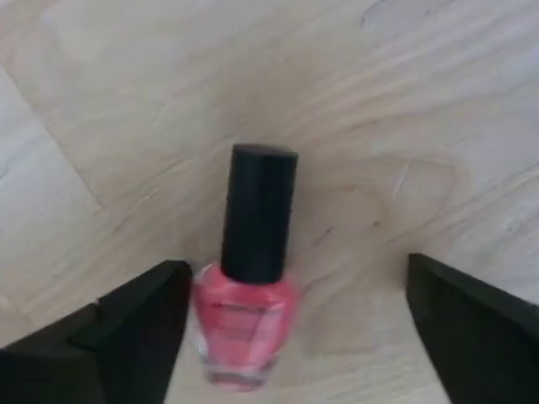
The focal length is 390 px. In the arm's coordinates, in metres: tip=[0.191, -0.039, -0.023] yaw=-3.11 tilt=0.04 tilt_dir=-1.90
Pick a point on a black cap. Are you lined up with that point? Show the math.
Black cap: pixel (259, 214)
Going straight down, the gripper lands at: (296, 267)
Error right in the image ≈ -0.010 m
Error up in the image ≈ 0.023 m
Image right, in the arm's axes = (cos(yaw), sin(yaw)) = (cos(-3.11), sin(-3.11)) = (-1.000, -0.032)
Image up, in the arm's axes = (-sin(yaw), cos(yaw)) = (0.032, -1.000)
Move = error right × image right + error up × image up = -0.010 × (-1.000, -0.032) + 0.023 × (0.032, -1.000) = (0.011, -0.023) m
Target = tip + move = (0.191, -0.039) + (0.011, -0.023) = (0.202, -0.062) m
Length of the move = √(0.011² + (-0.023)²) = 0.025 m
Lined up (within 0.02 m)? 0.025 ≥ 0.02, so no
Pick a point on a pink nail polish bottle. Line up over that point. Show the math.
Pink nail polish bottle: pixel (246, 322)
Going straight down, the gripper lands at: (296, 267)
Error right in the image ≈ -0.014 m
Error up in the image ≈ -0.002 m
Image right, in the arm's axes = (cos(yaw), sin(yaw)) = (cos(-3.11), sin(-3.11)) = (-1.000, -0.032)
Image up, in the arm's axes = (-sin(yaw), cos(yaw)) = (0.032, -1.000)
Move = error right × image right + error up × image up = -0.014 × (-1.000, -0.032) + (-0.002) × (0.032, -1.000) = (0.014, 0.002) m
Target = tip + move = (0.191, -0.039) + (0.014, 0.002) = (0.205, -0.037) m
Length of the move = √(0.014² + 0.002²) = 0.014 m
Lined up to begin with (within 0.02 m)? 0.014 < 0.02, so yes
